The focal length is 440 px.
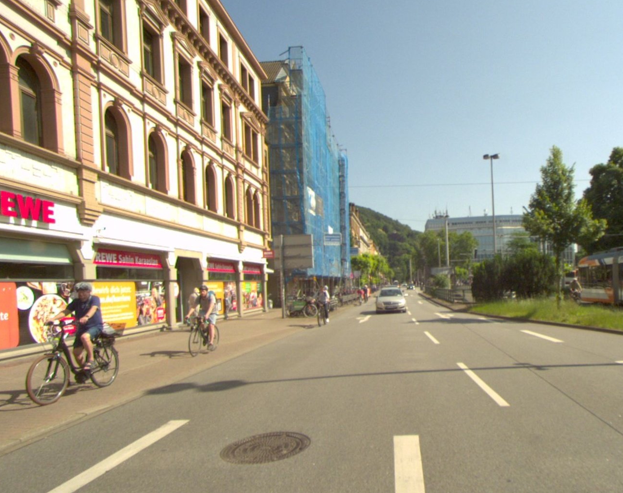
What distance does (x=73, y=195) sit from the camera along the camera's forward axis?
44.2 feet

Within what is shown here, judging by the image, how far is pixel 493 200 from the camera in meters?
36.7

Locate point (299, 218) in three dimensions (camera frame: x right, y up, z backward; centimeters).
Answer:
(-66, 236, -4120)

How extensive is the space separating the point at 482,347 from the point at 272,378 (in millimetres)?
5472

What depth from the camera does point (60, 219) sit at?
12909 millimetres

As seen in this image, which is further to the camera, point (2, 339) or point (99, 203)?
point (99, 203)

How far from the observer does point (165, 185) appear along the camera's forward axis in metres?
18.2

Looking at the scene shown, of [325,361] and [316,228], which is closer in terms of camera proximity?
[325,361]

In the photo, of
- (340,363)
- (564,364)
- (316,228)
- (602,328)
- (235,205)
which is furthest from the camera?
(316,228)

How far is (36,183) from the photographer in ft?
40.3

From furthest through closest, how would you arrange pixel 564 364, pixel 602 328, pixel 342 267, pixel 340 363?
1. pixel 342 267
2. pixel 602 328
3. pixel 340 363
4. pixel 564 364

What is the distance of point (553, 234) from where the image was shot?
53.7 feet

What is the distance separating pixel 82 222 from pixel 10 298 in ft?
9.16

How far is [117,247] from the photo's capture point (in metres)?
14.6

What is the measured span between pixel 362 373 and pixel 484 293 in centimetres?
1741

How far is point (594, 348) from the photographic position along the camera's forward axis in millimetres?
9500

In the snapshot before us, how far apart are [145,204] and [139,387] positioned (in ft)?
30.9

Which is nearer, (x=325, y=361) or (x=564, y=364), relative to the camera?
(x=564, y=364)

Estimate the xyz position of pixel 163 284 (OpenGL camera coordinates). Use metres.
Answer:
(-5.39, -1.54, -17.94)

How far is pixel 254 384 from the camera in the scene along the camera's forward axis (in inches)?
314

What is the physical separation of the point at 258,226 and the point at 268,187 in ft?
19.2

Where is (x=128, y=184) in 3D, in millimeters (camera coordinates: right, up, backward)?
(-5683, 1917, -15805)

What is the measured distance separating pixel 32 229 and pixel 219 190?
11827 millimetres
